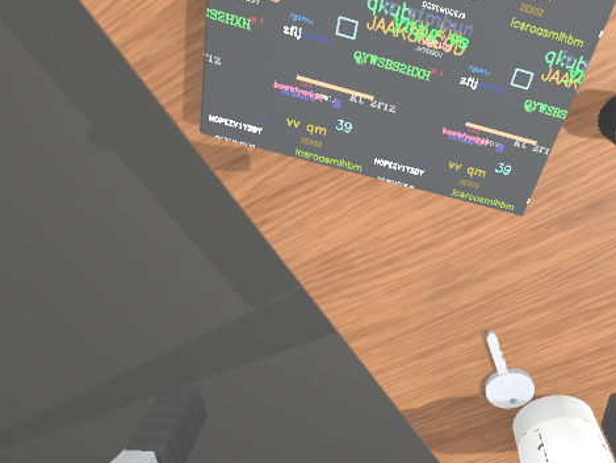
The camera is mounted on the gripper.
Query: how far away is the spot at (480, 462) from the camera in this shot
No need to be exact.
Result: About 264 mm.
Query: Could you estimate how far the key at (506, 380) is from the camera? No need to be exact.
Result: About 227 mm.
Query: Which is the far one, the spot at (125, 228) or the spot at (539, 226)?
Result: The spot at (125, 228).
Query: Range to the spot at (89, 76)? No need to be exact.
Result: About 990 mm.
